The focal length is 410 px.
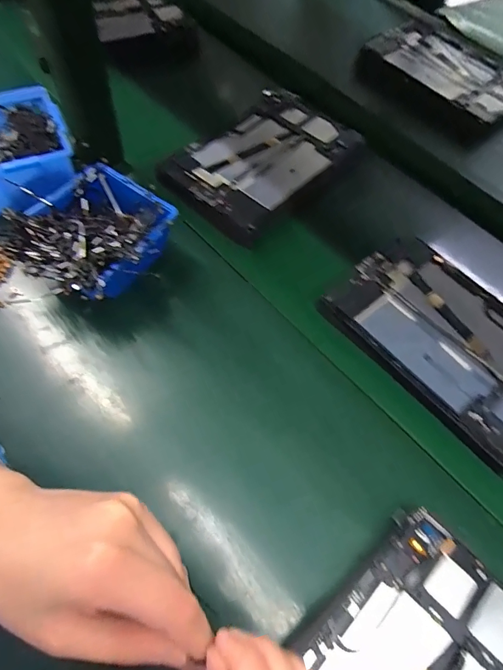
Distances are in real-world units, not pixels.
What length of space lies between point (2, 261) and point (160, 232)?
7.09 inches

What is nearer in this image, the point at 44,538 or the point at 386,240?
the point at 44,538

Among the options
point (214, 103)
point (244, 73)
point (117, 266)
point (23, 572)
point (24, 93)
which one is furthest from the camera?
point (214, 103)

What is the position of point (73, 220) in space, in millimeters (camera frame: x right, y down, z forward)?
(-179, -114, 410)

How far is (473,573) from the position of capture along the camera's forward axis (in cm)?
30.8

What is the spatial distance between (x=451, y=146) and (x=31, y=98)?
662 mm

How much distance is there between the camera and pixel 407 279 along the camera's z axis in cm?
45.3

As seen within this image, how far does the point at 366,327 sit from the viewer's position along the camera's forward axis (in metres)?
0.41

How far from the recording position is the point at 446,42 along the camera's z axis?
719 mm

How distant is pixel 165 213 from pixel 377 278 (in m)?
0.23

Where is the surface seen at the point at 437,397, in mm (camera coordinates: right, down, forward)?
(177, 61, 391)

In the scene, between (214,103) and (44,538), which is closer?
(44,538)

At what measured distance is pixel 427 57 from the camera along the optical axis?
71.4cm

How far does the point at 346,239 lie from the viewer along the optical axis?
625 mm

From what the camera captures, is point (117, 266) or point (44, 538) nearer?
point (44, 538)

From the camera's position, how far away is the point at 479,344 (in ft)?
1.36

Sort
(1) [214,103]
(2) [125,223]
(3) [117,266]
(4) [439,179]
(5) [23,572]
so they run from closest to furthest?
1. (5) [23,572]
2. (3) [117,266]
3. (2) [125,223]
4. (4) [439,179]
5. (1) [214,103]

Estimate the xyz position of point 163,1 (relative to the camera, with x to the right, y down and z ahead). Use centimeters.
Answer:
(-15.0, -56.0, 72.0)

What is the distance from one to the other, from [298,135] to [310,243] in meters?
0.17

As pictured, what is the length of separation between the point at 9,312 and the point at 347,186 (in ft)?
1.44

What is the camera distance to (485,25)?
81.7 cm

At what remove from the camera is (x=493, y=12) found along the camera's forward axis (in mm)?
823

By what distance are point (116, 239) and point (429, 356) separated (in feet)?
1.07
